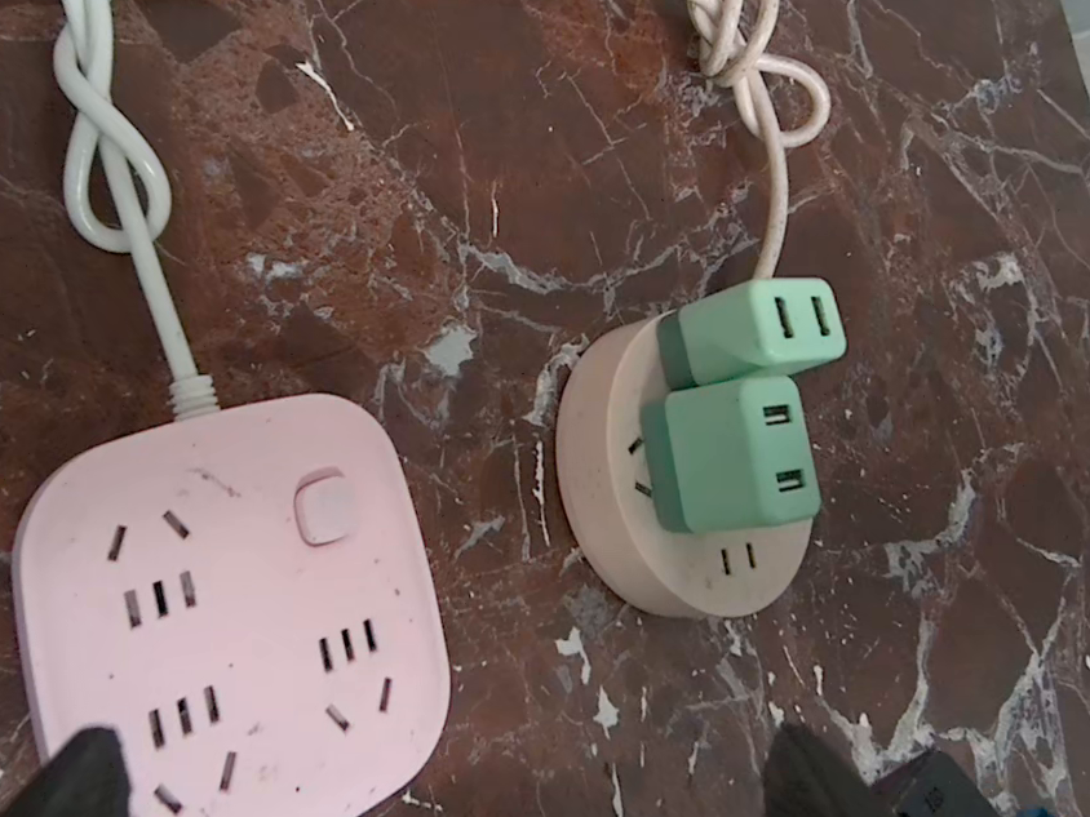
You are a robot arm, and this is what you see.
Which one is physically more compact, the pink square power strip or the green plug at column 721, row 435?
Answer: the green plug
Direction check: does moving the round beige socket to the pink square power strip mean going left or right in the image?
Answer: left
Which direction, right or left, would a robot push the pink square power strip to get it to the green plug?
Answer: right
